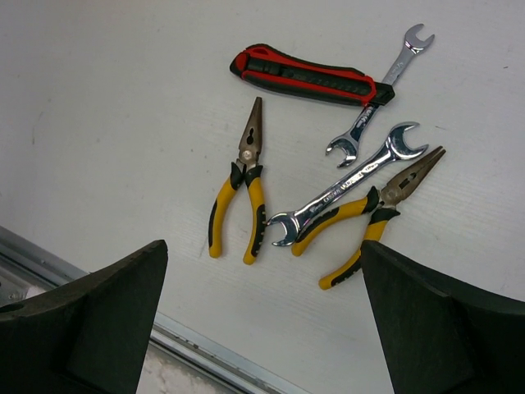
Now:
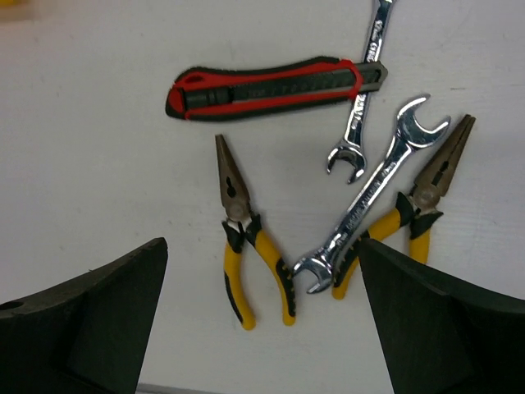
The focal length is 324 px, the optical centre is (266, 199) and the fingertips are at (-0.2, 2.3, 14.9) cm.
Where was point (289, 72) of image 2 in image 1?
[327, 70]
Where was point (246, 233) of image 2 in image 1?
[246, 174]
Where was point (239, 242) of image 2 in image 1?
[238, 181]
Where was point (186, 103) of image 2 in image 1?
[247, 65]
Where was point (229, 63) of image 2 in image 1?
[288, 53]
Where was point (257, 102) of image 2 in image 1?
[297, 82]
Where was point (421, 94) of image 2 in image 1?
[413, 122]
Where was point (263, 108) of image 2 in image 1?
[299, 88]
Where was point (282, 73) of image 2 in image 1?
[322, 69]
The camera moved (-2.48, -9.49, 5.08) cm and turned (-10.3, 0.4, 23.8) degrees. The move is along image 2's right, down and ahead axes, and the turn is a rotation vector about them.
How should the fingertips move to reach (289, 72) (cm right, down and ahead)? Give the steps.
Match in image 1: (327, 70)
Lens distortion: small
With the camera's turn undone = (327, 70) rotated by (10.3, -0.4, -23.8) degrees = (255, -17)
Parallax in y = -17 - 72 = -89 px
Pixels from centre = -17 - 199 = -216 px
Depth = (focal length * move down - pixels from centre * move ahead) / parallax = (324 * (-9.49) - (-216) * 5.08) / (-89) = (-3074.76 - (-1097.28)) / (-89) = -1977.48 / (-89) = 22.2 cm
Right of the camera = (x - centre x) * depth / focal length = (289 - 266) * 22.2 / 324 = 1.6 cm
Down from the camera = (y - centre y) * depth / focal length = (72 - 199) * 22.2 / 324 = -8.7 cm
From the fingertips = (right, down, depth) - fingertips = (1.6, -8.7, 22.2) - (-0.2, 2.3, 14.9) = (1.8, -11.0, 7.3) cm
Between the fingers? no
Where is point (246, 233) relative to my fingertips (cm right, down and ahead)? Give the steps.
Match in image 1: (246, 174)
Lens distortion: small
With the camera's turn undone = (246, 174) rotated by (10.3, -0.4, -23.8) degrees = (222, 127)
Parallax in y = 127 - 233 = -106 px
Pixels from centre = 127 - 199 = -72 px
Depth = (focal length * move down - pixels from centre * move ahead) / parallax = (324 * (-9.49) - (-72) * 5.08) / (-106) = (-3074.76 - (-365.76)) / (-106) = -2709 / (-106) = 25.6 cm
Right of the camera = (x - centre x) * depth / focal length = (246 - 266) * 25.6 / 324 = -1.6 cm
Down from the camera = (y - centre y) * depth / focal length = (233 - 199) * 25.6 / 324 = 2.7 cm
From the fingertips = (right, down, depth) - fingertips = (-1.6, 2.7, 25.6) - (-0.2, 2.3, 14.9) = (-1.4, 0.4, 10.7) cm
Between the fingers? no
